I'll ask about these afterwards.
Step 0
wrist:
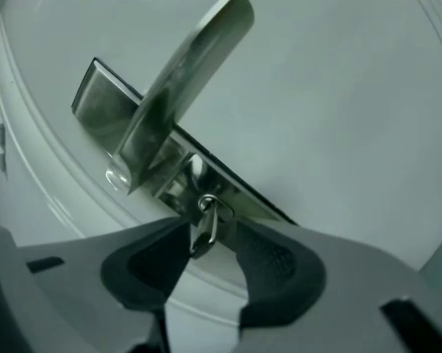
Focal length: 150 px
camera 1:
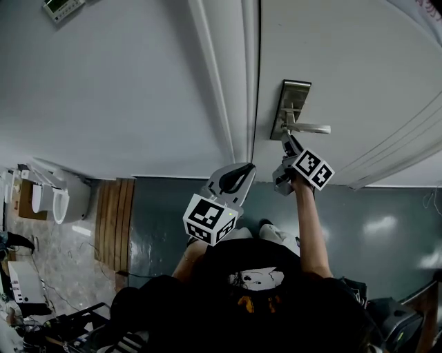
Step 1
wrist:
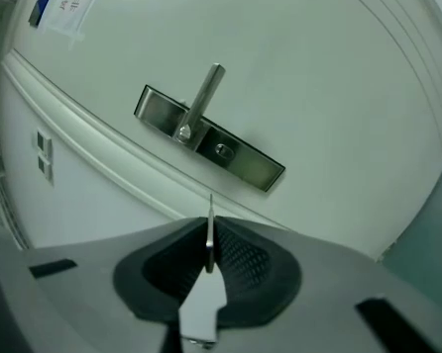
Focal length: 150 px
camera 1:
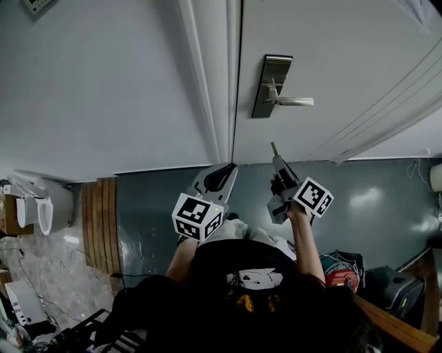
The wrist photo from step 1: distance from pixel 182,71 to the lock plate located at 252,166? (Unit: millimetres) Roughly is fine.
229 millimeters
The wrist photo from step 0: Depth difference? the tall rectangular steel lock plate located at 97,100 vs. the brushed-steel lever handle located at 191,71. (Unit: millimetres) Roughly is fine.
54 millimeters
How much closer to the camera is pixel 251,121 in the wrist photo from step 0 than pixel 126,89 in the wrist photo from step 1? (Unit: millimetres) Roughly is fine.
120 millimeters
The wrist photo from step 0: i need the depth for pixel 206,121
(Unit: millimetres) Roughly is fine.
121 millimeters
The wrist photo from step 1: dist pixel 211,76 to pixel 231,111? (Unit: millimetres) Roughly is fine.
89 millimeters
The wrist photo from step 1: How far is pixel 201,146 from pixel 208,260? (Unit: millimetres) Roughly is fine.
211 millimeters
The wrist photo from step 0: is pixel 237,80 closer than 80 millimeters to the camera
no
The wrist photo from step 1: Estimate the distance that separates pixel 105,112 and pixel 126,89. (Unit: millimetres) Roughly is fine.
82 millimeters
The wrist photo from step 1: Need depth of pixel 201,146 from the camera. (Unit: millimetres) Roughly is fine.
281 millimeters
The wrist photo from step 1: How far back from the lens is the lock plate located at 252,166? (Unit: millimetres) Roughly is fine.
299 millimeters
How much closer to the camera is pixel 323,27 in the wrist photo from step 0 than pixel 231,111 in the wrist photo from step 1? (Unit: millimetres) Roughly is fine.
177 millimeters
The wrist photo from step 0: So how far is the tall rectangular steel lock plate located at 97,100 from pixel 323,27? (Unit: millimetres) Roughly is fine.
232 millimeters
